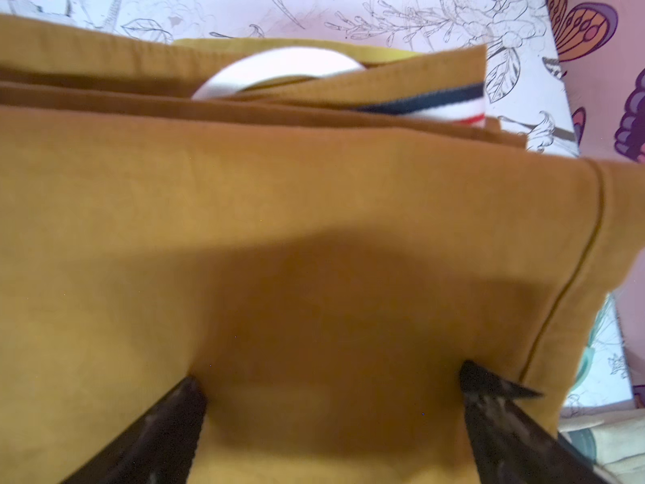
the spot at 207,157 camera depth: 8.6 cm
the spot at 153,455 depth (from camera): 7.3 cm
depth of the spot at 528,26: 29.2 cm
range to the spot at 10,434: 9.7 cm
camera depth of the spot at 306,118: 9.2 cm
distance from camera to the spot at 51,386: 9.7 cm
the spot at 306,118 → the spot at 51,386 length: 12.2 cm
